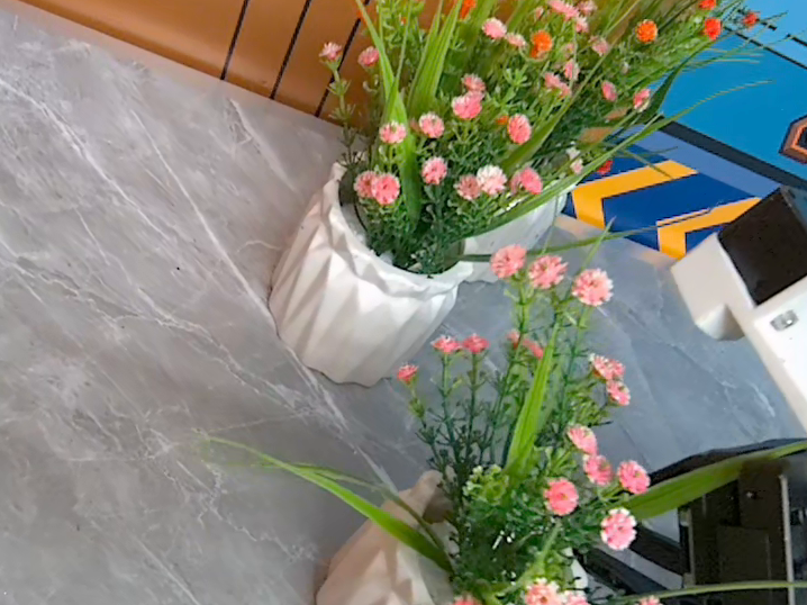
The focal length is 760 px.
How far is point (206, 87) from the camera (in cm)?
49.9
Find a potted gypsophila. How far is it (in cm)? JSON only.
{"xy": [524, 70], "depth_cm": 32.6}
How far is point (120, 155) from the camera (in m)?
0.440
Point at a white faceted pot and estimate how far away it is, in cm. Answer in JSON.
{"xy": [359, 314], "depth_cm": 37.3}
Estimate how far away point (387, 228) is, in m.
0.342
